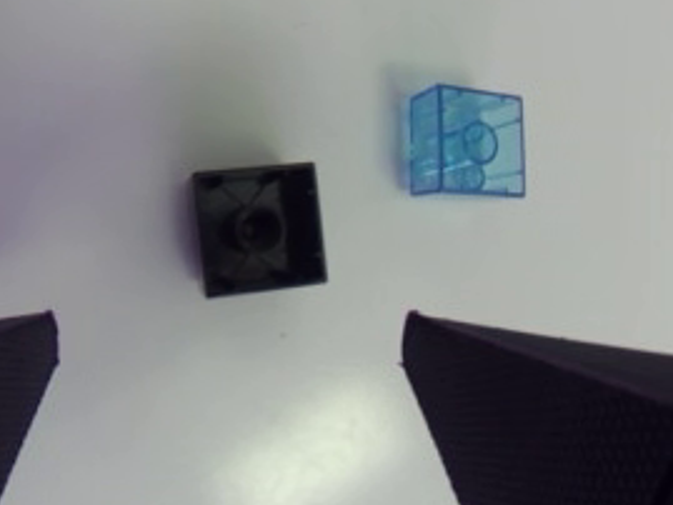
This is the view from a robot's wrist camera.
In this image, the depth of the spot at pixel (228, 41) is roughly 15.9 centimeters.
From the viewpoint of this photo, the black brick at (261, 228) is 14.5 centimeters away.
Measured from the camera, the closer of the spot at pixel (604, 216) and the spot at pixel (68, 408) is the spot at pixel (68, 408).
The estimated depth of the spot at pixel (318, 288) from the camera is 17.2 centimeters.
Between the spot at pixel (196, 26) and the spot at pixel (629, 21), the lens is nearest to the spot at pixel (196, 26).
The estimated depth of the spot at pixel (444, 313) from the camera is 18.6 centimeters.
Measured in 3D, the distance from the black brick at (261, 228) to the spot at pixel (604, 216) is 14.4 centimeters.
